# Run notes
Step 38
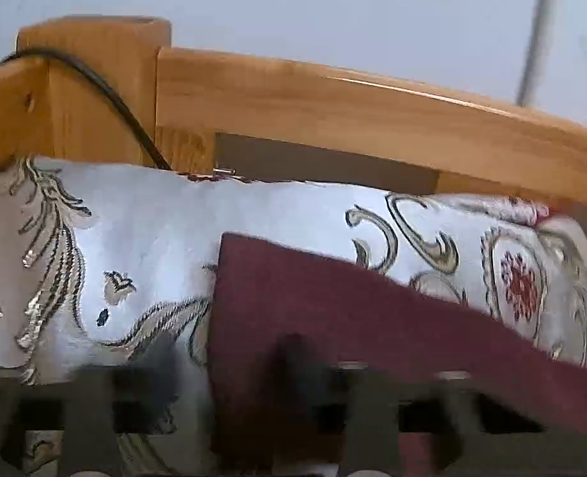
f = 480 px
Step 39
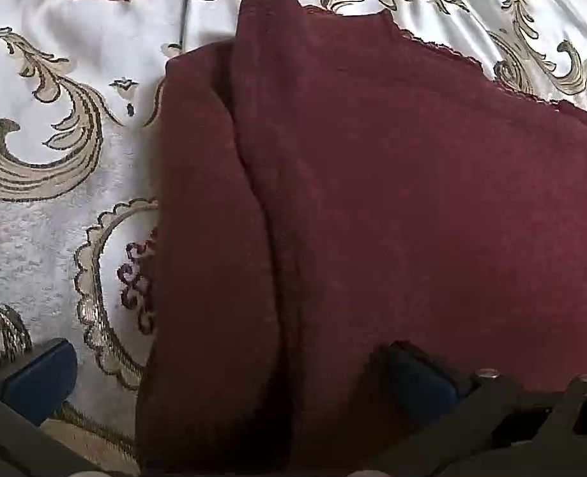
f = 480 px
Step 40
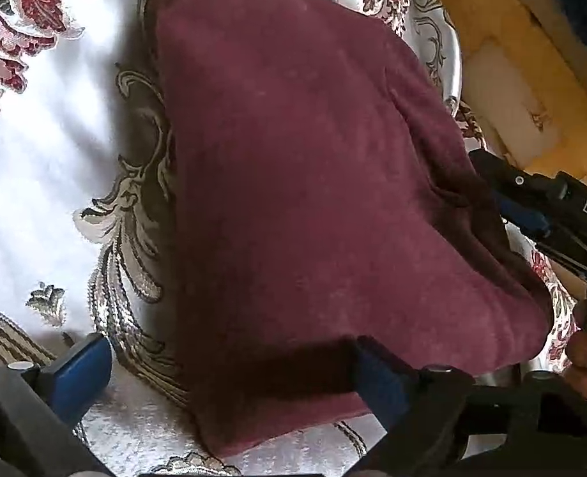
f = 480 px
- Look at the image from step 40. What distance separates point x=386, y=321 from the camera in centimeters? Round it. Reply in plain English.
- 17 centimeters.
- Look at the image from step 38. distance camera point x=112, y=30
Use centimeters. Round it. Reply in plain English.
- Somewhere near 30 centimeters.
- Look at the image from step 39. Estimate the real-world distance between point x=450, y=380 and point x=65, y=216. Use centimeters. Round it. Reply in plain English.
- approx 14 centimeters
